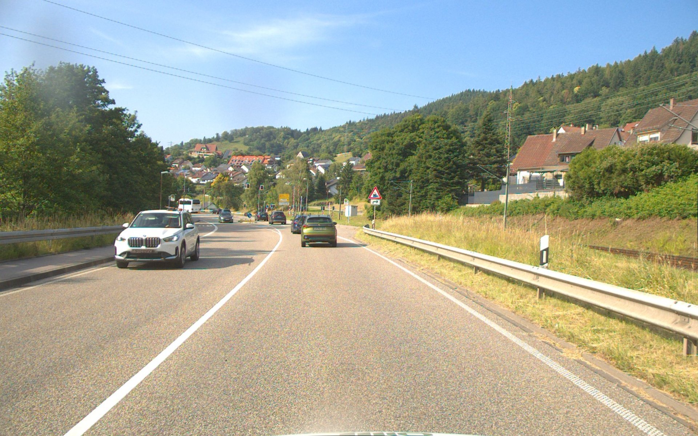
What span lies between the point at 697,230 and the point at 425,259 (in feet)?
92.5

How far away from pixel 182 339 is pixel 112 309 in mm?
2911

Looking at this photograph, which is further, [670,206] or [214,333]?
[670,206]

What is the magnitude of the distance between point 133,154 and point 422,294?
4940cm

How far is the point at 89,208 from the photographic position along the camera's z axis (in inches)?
1231

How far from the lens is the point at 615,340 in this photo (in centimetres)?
645

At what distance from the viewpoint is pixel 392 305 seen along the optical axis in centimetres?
1010

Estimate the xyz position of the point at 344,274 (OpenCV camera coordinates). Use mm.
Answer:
(-255, 1482, 15270)

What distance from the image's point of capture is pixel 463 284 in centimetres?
1262

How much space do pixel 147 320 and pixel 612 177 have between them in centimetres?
5205

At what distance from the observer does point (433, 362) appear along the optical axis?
613 cm

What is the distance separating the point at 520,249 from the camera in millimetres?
16242

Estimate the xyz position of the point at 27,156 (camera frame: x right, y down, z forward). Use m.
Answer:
(-15.80, -2.65, 28.33)

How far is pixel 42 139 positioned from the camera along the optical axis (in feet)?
93.2

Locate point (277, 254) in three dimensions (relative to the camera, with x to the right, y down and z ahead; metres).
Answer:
(-2.99, 1.48, 22.73)

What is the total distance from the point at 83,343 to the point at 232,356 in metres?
1.96

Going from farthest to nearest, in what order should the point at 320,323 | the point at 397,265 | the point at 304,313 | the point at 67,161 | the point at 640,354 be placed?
the point at 67,161 → the point at 397,265 → the point at 304,313 → the point at 320,323 → the point at 640,354

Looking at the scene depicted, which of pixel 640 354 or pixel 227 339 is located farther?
pixel 227 339

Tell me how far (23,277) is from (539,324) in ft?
36.3

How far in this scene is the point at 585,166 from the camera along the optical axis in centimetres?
5756

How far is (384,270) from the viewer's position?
1632 centimetres

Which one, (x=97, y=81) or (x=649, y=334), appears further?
(x=97, y=81)

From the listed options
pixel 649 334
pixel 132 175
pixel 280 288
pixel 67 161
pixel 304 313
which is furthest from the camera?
pixel 132 175
